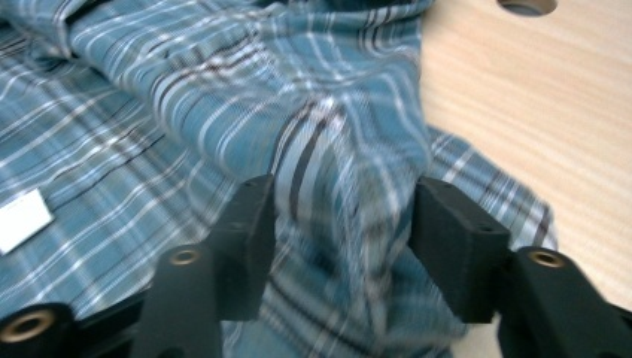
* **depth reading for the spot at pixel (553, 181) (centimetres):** 19.2
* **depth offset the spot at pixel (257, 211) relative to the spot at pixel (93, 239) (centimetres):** -10.8
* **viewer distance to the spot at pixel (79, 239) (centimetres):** 18.9
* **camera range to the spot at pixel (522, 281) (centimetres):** 6.3
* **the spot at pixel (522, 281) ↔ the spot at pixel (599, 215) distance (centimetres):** 16.7
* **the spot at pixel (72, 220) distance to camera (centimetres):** 19.6
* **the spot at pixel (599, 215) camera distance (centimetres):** 18.0
